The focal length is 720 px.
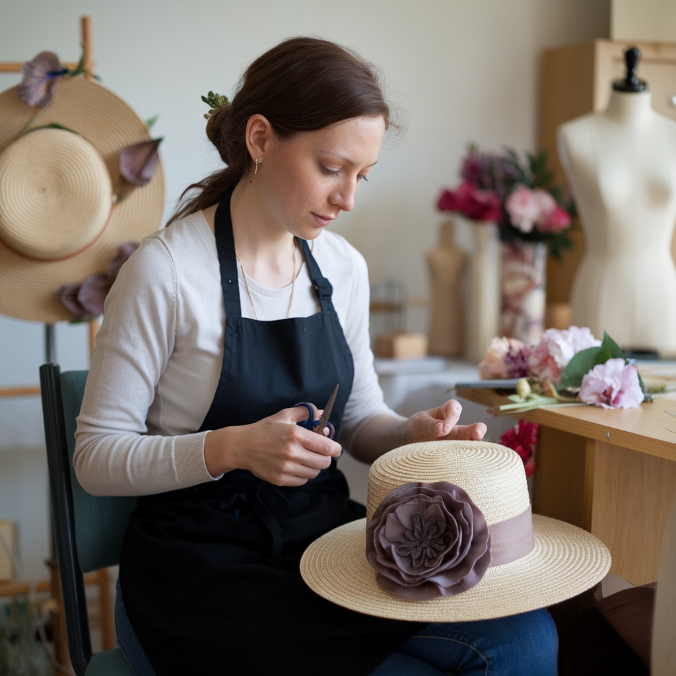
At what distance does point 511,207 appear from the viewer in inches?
83.1

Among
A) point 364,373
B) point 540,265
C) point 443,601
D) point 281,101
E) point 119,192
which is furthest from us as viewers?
point 540,265

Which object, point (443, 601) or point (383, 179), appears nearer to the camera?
point (443, 601)

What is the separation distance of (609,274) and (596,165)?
252 millimetres

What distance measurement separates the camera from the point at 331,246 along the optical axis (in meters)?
1.25

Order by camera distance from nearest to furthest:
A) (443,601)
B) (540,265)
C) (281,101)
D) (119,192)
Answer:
(443,601)
(281,101)
(119,192)
(540,265)

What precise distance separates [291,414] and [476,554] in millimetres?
285

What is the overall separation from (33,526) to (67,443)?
115 centimetres

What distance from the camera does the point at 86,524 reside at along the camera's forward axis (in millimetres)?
1085

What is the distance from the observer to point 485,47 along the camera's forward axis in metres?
2.44

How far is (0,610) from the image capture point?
1.94 m

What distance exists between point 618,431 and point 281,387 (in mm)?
473

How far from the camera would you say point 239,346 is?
41.6 inches

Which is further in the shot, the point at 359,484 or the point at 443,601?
the point at 359,484

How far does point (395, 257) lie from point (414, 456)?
63.0 inches

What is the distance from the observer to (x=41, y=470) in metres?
2.05

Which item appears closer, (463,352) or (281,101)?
(281,101)

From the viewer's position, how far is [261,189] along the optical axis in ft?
3.57

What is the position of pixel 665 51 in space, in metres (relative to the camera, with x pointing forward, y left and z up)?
(2.20, -0.99, 0.87)

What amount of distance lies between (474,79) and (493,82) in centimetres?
7

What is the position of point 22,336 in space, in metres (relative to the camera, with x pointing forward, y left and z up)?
(2.01, 0.88, 0.00)

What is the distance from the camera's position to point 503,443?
1218 millimetres

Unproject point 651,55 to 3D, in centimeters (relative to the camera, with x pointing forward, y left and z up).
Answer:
(219, -95, 86)
